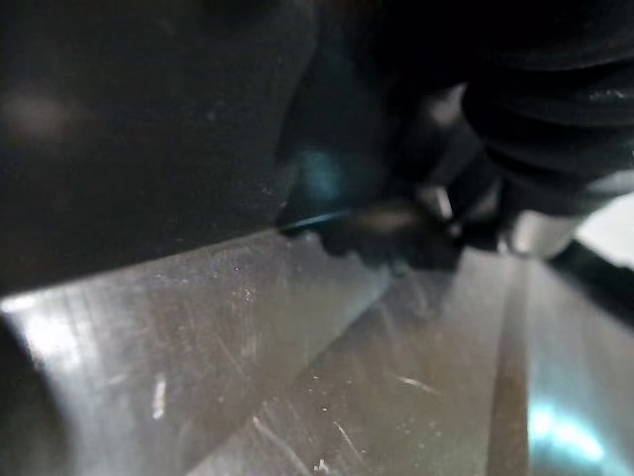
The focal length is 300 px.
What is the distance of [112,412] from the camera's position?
0.118 meters

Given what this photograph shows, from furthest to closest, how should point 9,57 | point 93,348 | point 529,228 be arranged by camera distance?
point 529,228
point 93,348
point 9,57

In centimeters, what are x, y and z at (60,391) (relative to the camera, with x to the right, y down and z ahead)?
(-10.3, 5.6, 11.5)

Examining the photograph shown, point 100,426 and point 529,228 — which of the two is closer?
point 100,426

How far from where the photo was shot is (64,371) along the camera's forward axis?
0.391 ft

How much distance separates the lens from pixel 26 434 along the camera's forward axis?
106 millimetres

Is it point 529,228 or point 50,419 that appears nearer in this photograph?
point 50,419

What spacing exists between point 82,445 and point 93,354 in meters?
0.033

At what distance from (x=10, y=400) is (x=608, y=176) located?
0.826ft

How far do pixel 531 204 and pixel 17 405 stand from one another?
9.81 inches

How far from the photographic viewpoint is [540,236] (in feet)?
0.644

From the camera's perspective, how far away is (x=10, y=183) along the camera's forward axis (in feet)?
0.347

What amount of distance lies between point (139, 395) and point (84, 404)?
1.9cm

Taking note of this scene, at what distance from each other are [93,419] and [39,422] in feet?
0.058

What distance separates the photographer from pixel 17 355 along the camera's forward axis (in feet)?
0.375

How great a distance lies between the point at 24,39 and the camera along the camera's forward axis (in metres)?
0.089

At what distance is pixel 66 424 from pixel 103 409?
12 mm

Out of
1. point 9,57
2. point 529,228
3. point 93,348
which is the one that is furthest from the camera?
point 529,228

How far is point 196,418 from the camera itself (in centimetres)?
12.5

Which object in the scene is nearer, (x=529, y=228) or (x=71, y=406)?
(x=71, y=406)

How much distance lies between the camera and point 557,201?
15.4 cm

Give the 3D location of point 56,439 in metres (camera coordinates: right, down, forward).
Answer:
(-0.100, 0.072, 0.109)

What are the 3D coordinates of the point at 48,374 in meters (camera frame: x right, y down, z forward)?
(-0.109, 0.050, 0.116)
